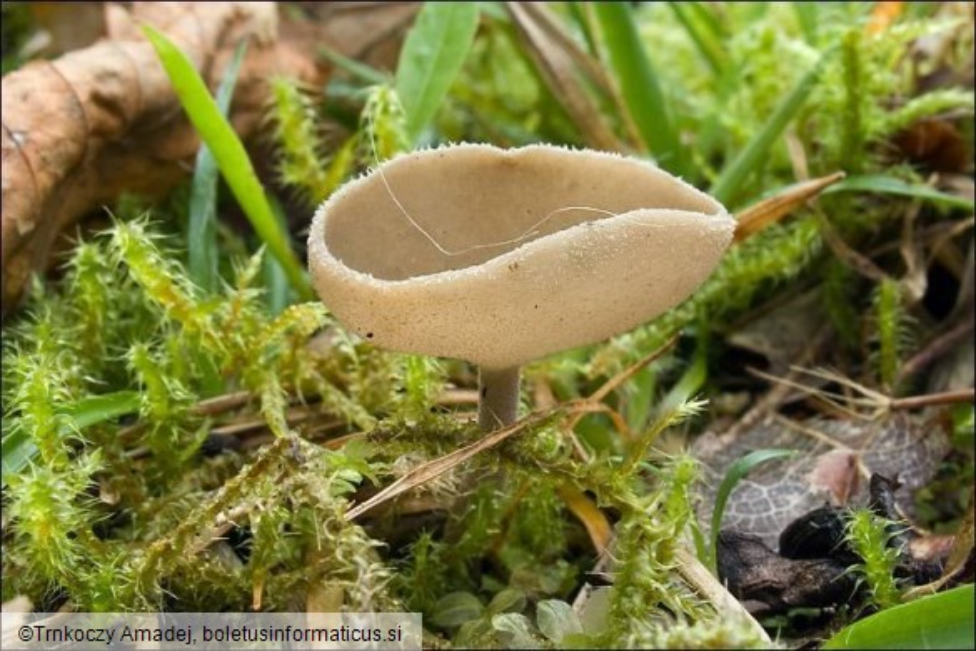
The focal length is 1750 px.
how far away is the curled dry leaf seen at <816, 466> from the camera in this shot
~16.1 cm
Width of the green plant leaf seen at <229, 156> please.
~0.3 cm
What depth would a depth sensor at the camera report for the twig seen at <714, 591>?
~13.4 cm
